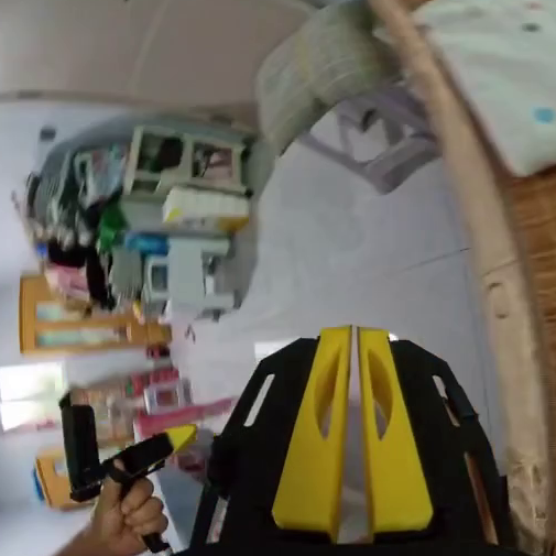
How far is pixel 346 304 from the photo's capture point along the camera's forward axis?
4.737ft

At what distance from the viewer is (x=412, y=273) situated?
3.782ft

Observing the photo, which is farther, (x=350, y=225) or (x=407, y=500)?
(x=350, y=225)

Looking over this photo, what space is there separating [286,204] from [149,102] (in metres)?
1.170

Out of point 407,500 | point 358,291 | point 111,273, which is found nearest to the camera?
point 407,500

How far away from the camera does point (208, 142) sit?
87.44 inches

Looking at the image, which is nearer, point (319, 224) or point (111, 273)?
point (319, 224)

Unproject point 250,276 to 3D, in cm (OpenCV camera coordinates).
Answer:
(-20.3, -1.3, 229.2)

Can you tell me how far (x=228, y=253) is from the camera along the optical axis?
103.25 inches

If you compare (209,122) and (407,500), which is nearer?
(407,500)

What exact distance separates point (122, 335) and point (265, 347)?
9.747ft

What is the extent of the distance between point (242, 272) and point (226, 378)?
0.974 metres

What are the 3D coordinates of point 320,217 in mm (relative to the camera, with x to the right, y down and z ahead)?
(220, -328, 1643)

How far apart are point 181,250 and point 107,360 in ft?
8.401

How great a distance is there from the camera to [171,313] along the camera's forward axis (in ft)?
7.645

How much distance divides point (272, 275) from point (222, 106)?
122.2 centimetres

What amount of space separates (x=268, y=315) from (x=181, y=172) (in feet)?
3.770

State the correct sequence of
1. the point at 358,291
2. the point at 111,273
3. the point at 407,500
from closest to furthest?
the point at 407,500
the point at 358,291
the point at 111,273

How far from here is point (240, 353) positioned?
95.13 inches

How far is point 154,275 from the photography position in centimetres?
225.7

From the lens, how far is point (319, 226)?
1648 mm

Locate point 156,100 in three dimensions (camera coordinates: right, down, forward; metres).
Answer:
(-0.836, -1.171, 1.855)

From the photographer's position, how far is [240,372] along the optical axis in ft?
7.899
